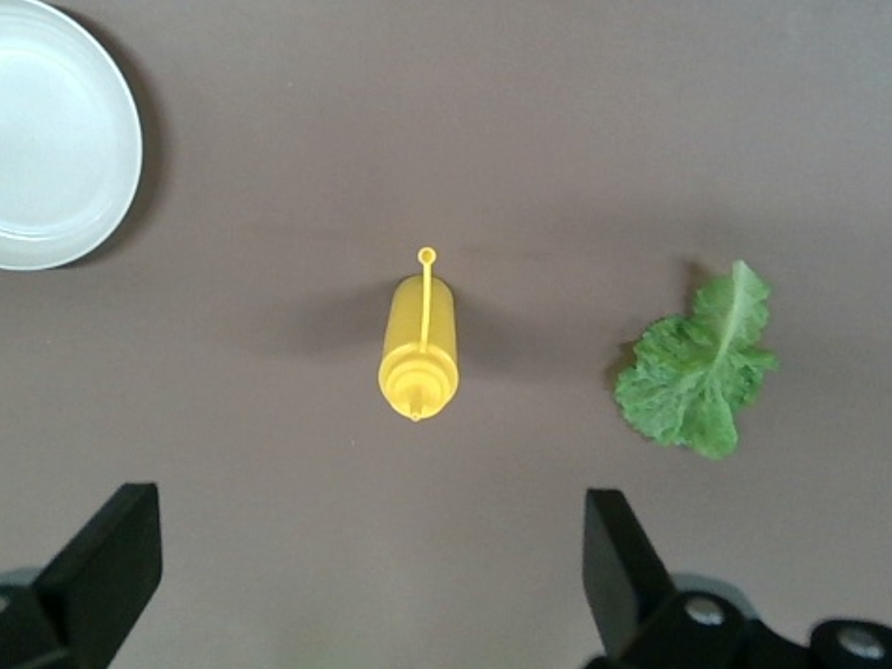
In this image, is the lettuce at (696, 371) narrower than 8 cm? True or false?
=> False.
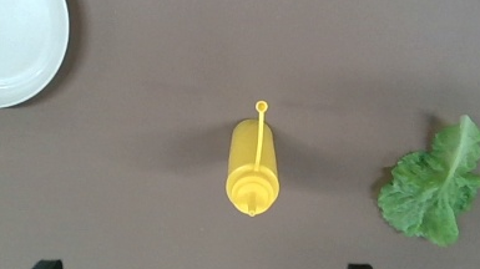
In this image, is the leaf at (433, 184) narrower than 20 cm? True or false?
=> True.
